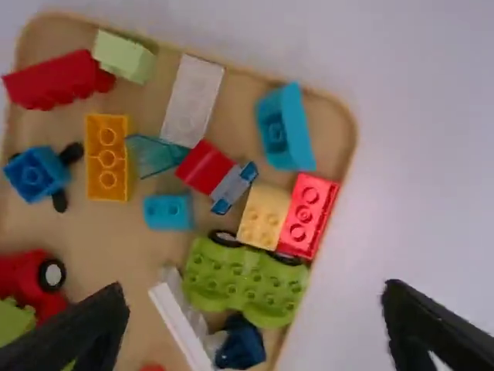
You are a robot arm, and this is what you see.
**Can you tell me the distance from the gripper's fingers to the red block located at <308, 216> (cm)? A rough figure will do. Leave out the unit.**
15

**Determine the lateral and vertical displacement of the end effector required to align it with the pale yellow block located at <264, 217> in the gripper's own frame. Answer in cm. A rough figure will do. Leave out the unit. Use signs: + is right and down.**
[1, 5]

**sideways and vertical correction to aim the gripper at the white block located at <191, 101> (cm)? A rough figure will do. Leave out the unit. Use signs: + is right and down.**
[-5, -3]

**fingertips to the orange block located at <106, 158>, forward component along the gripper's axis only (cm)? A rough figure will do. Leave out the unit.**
15

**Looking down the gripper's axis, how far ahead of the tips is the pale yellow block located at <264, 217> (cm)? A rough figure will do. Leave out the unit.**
13

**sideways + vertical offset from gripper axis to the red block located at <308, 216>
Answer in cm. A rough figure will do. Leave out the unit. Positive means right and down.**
[4, 5]

